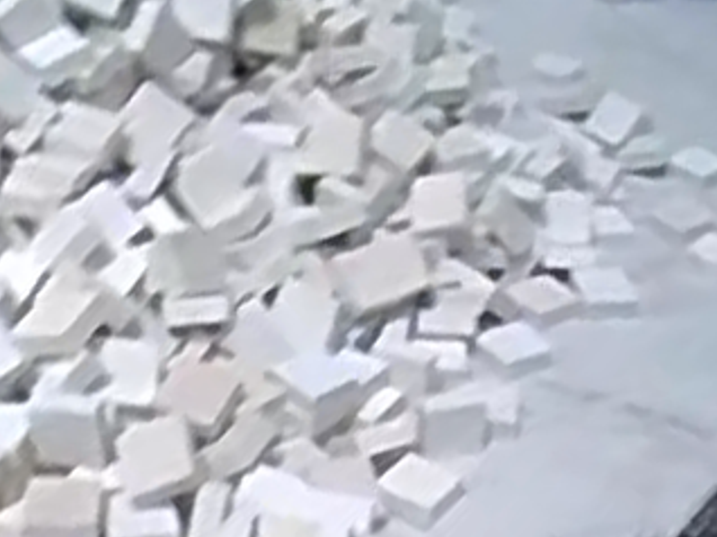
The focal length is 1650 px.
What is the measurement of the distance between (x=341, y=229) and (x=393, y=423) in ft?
0.29

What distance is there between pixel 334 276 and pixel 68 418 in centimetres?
14.3

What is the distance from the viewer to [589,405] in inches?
26.41

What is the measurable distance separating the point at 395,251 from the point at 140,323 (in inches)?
4.52

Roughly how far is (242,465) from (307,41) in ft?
0.80

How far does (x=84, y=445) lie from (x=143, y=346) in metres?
0.06

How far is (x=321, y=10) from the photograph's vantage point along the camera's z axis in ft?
2.53

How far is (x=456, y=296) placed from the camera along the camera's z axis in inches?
27.34

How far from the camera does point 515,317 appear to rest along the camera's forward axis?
0.72 m

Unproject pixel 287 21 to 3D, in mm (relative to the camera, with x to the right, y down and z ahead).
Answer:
(-31, -109, 746)

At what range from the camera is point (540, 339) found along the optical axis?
0.70m

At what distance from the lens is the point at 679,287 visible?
757mm

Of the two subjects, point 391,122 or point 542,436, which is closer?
point 542,436

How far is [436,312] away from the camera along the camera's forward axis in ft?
2.25

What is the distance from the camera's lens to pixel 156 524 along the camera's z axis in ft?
1.85

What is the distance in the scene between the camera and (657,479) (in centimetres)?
63.0

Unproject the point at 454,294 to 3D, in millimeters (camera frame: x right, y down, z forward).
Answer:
(40, 11, 693)

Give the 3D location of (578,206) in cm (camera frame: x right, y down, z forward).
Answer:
(10.2, -2.9, 76.8)

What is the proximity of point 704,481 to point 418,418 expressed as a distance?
0.381 ft
